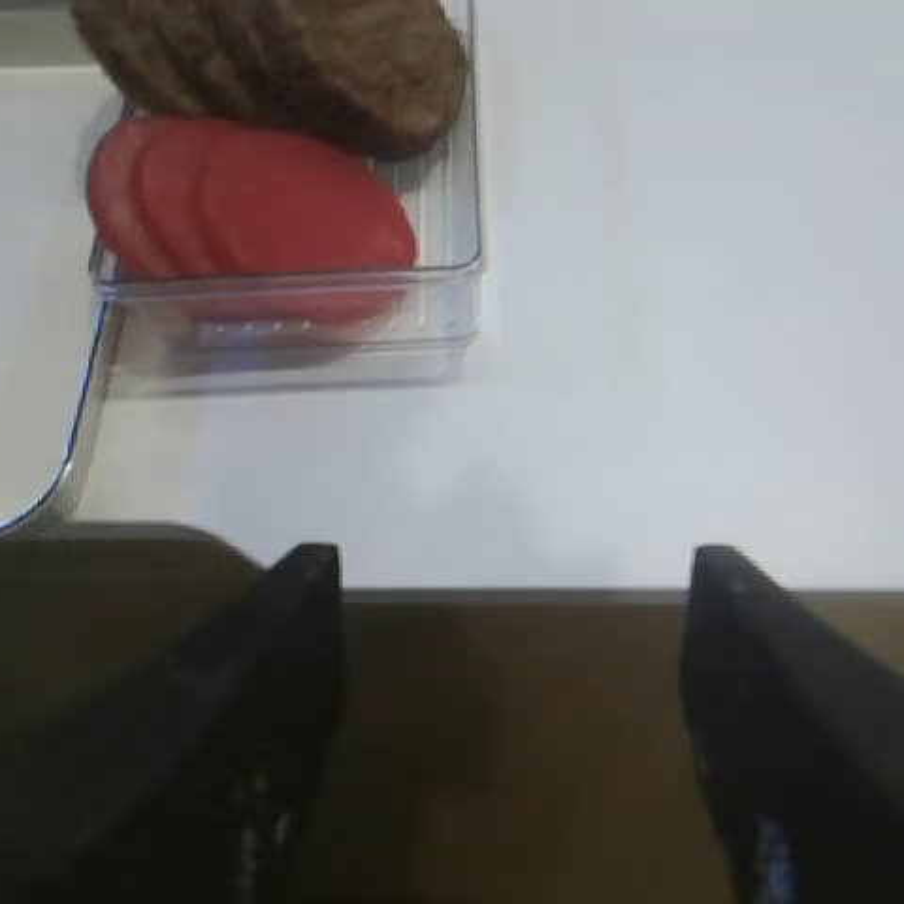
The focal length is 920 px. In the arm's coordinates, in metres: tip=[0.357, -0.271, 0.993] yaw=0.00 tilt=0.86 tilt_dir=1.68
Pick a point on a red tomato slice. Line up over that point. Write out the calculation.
Red tomato slice: at (121, 225)
Going straight down, the gripper lands at: (624, 854)
Offset right in the image: about -0.149 m
Offset up in the image: about 0.170 m
Image right, in the arm's axes = (cos(yaw), sin(yaw)) = (cos(0.00), sin(0.00)) = (1.000, 0.000)
Image up, in the arm's axes = (-sin(yaw), cos(yaw)) = (0.000, 1.000)
Move = offset right * image right + offset up * image up = -0.149 * (1.000, 0.000) + 0.170 * (0.000, 1.000) = (-0.149, 0.170) m
Target = tip + move = (0.357, -0.271) + (-0.149, 0.170) = (0.208, -0.101) m
Length of the move = sqrt((-0.149)^2 + 0.170^2) = 0.226 m
Lined up to begin with (within 0.02 m)? 0.226 >= 0.02, so no
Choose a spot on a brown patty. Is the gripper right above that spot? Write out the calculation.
Brown patty: at (121, 32)
Going straight down, the gripper lands at: (624, 854)
Offset right in the image: about -0.154 m
Offset up in the image: about 0.243 m
Image right, in the arm's axes = (cos(yaw), sin(yaw)) = (cos(0.00), sin(0.00)) = (1.000, 0.000)
Image up, in the arm's axes = (-sin(yaw), cos(yaw)) = (0.000, 1.000)
Move = offset right * image right + offset up * image up = -0.154 * (1.000, 0.000) + 0.243 * (0.000, 1.000) = (-0.154, 0.243) m
Target = tip + move = (0.357, -0.271) + (-0.154, 0.243) = (0.203, -0.028) m
Length of the move = sqrt((-0.154)^2 + 0.243^2) = 0.288 m
Lined up (within 0.02 m)? 0.288 >= 0.02, so no
